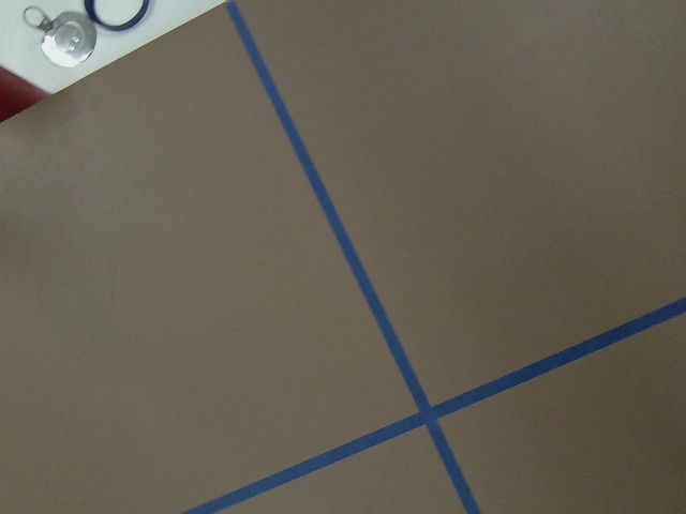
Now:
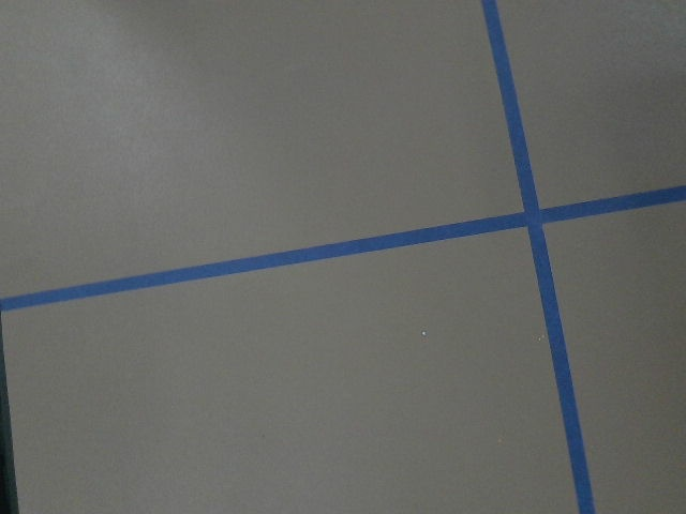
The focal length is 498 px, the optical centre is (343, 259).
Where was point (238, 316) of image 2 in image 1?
out of view
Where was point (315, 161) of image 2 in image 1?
[267, 398]
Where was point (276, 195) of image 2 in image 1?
[241, 437]
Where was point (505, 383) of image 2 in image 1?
out of view
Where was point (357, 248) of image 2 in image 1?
[323, 467]
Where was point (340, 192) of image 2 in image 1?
[295, 420]
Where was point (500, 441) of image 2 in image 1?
out of view
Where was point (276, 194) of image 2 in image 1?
[241, 436]
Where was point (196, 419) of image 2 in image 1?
out of view
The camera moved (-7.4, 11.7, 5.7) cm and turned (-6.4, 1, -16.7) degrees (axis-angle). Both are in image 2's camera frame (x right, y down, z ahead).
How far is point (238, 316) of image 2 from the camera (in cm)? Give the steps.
Match in image 1: out of view, so can't triangulate
Depth by eye: about 36.2 cm
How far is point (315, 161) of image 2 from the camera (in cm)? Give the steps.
Match in image 1: (267, 398)
Lens distortion: small
Corrected for the turn = (267, 398) rotated by (6.4, -1, 16.7) degrees = (232, 313)
Shift in y = 313 - 161 = 152 px
Pixels from centre = 313 - 259 = 54 px
Depth = (focal length * move down - pixels from centre * move ahead) / shift = (498 * 11.7 - 54 * 5.7) / 152 = (5826.6 - 307.8) / 152 = 5518.8 / 152 = 36.3 cm
